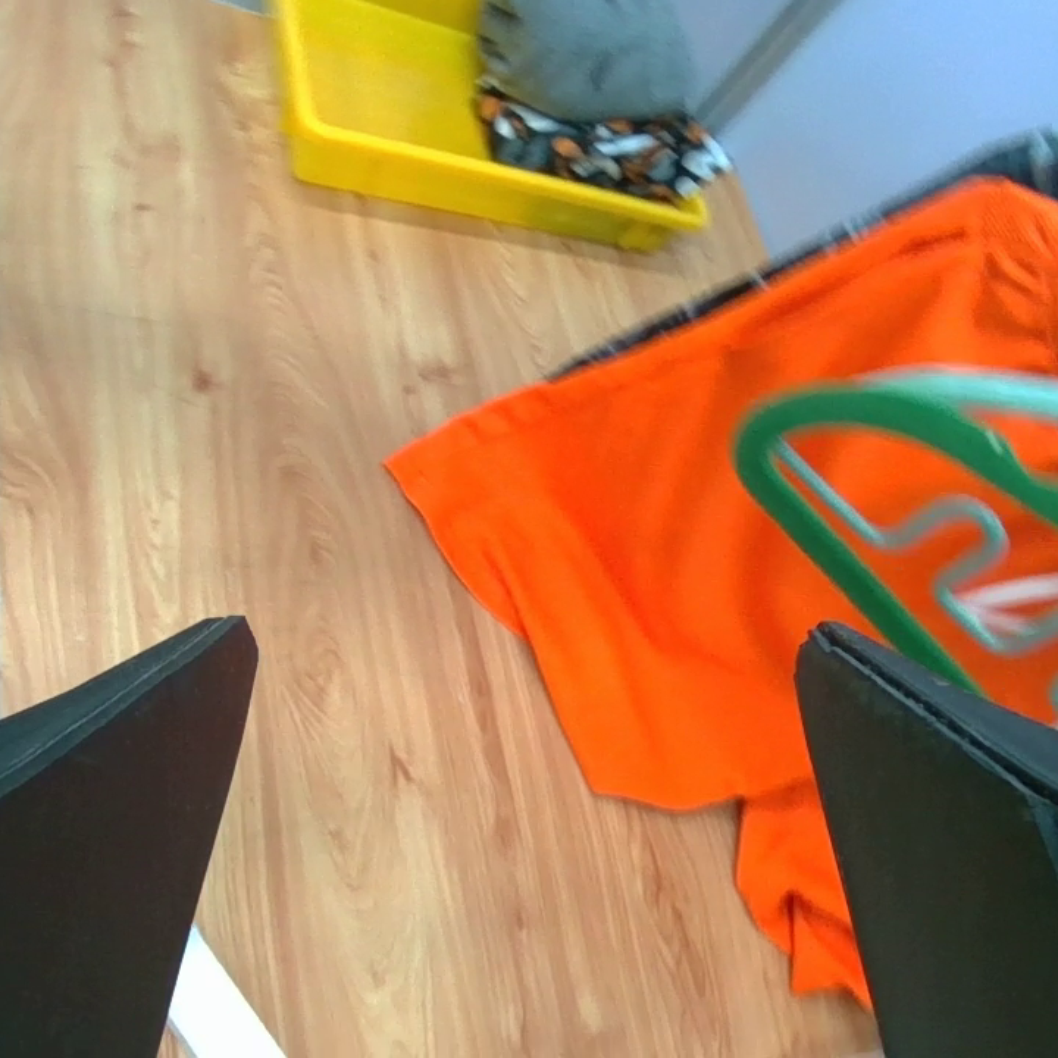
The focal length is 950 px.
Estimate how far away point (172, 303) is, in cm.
59.6
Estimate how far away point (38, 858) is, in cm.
8.6
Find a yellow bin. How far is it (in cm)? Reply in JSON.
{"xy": [381, 63], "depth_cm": 78.8}
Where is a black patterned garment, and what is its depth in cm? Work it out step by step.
Pixel: (656, 159)
Endpoints: (484, 125), (729, 167)
Size in the image = sqrt((729 - 484)^2 + (167 - 125)^2) = 249 px
Actual size: about 21.7 cm
Distance = focal length * actual size / size in the image = 950 * 21.7 / 249 = 82.8 cm
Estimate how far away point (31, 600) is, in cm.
48.2
